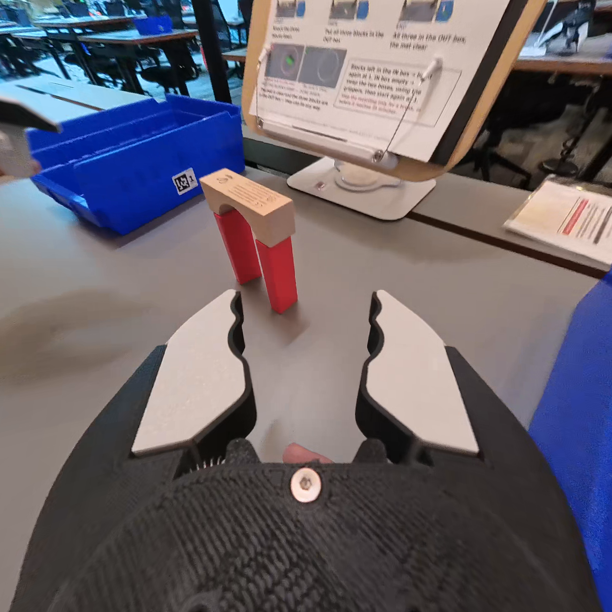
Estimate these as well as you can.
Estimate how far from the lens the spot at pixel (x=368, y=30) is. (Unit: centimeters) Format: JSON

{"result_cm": 27.1}

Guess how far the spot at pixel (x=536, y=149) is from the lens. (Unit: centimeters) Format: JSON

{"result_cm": 221.5}

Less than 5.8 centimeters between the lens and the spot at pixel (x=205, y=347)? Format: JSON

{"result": false}

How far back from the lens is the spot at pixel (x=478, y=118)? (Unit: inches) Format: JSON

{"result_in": 9.3}

